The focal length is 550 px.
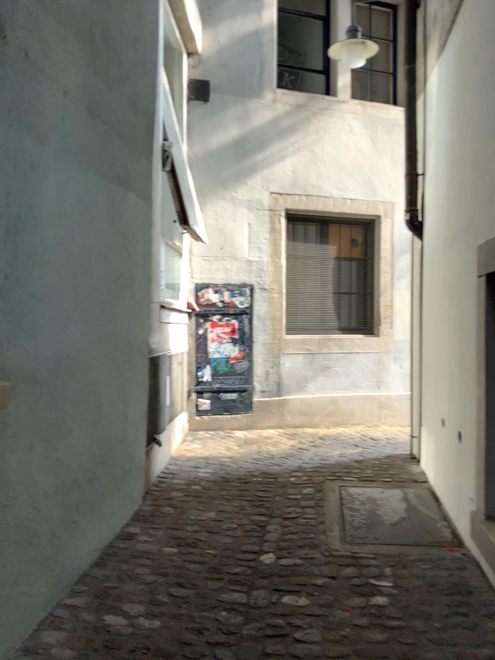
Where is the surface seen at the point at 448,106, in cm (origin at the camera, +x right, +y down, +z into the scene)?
(122, -136, 333)

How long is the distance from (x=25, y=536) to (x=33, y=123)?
1.60m

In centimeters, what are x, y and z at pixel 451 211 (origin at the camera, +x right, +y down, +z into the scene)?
(121, -69, 325)

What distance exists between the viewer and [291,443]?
4.83 meters

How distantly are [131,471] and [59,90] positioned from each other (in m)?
2.11

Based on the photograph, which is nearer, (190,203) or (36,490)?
(36,490)

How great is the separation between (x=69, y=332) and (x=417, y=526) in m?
2.19

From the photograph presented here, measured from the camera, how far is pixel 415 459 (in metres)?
4.37

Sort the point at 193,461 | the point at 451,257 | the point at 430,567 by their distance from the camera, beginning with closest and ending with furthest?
the point at 430,567
the point at 451,257
the point at 193,461

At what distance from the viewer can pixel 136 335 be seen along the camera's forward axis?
11.0ft

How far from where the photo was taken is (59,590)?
2363 millimetres

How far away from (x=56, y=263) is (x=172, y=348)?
229cm

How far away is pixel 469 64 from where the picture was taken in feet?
9.27

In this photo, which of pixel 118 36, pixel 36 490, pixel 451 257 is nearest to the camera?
pixel 36 490

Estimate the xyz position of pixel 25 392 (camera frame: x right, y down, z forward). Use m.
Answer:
(-0.86, 0.25, 2.11)

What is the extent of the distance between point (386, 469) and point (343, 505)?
2.64ft

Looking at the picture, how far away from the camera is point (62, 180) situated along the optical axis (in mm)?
2369

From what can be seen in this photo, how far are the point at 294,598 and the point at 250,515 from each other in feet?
2.99

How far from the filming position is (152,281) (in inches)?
148

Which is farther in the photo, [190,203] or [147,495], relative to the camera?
[190,203]

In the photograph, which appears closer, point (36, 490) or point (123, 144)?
point (36, 490)

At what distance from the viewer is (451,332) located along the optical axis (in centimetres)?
317

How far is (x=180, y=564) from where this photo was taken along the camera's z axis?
272 cm
